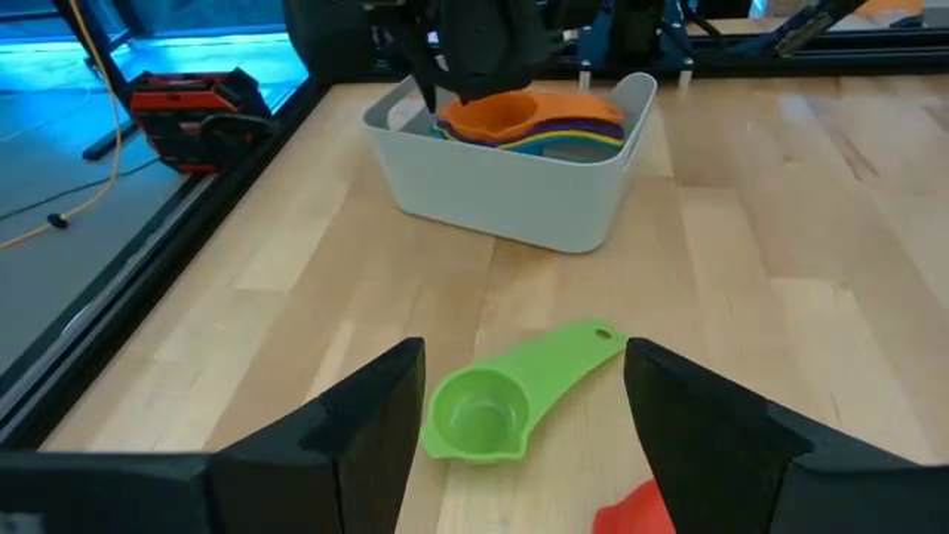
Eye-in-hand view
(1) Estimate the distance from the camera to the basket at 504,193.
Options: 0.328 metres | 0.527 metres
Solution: 0.328 metres
